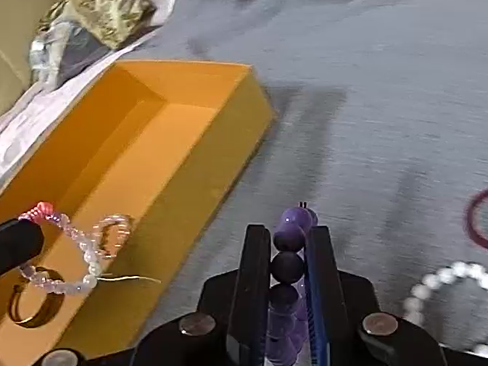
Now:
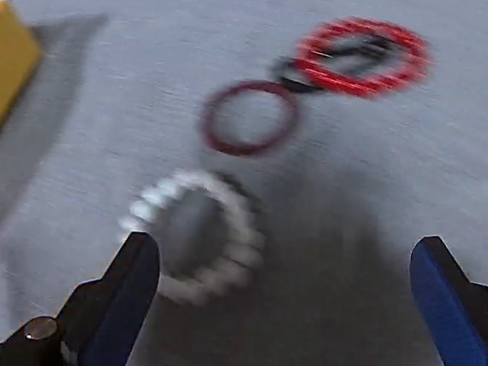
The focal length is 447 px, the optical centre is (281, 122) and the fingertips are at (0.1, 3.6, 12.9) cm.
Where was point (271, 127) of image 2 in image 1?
out of view
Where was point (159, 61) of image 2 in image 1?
[409, 151]
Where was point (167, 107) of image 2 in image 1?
[424, 197]
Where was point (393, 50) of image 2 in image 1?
out of view
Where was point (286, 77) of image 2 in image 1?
out of view
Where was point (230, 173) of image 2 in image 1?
out of view
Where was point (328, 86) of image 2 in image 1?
out of view
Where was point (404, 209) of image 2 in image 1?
out of view
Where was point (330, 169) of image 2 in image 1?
out of view
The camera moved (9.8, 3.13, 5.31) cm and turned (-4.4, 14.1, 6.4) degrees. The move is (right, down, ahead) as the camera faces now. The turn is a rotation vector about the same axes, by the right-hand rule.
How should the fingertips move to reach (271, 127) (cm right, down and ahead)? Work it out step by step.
In image 1: out of view, so can't triangulate
Estimated depth ≈ 23.2 cm
Right of the camera = (x - centre x) × depth / focal length = (271 - 281) × 23.2 / 447 = -0.5 cm
Down from the camera = (y - centre y) × depth / focal length = (127 - 122) × 23.2 / 447 = 0.3 cm
From the fingertips = (right, down, depth) - fingertips = (-0.5, 0.3, 23.2) - (0.1, 3.6, 12.9) = (-0.6, -3.3, 10.3) cm
Between the fingers? no
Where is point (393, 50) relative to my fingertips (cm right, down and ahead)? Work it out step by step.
In image 1: out of view, so can't triangulate
Estimated depth ≈ 24.1 cm
Right of the camera ≈ 6.2 cm
Down from the camera ≈ -4.0 cm
From the fingertips = (right, down, depth) - fingertips = (6.2, -4.0, 24.1) - (0.1, 3.6, 12.9) = (6.1, -7.6, 11.2) cm
Between the fingers? no
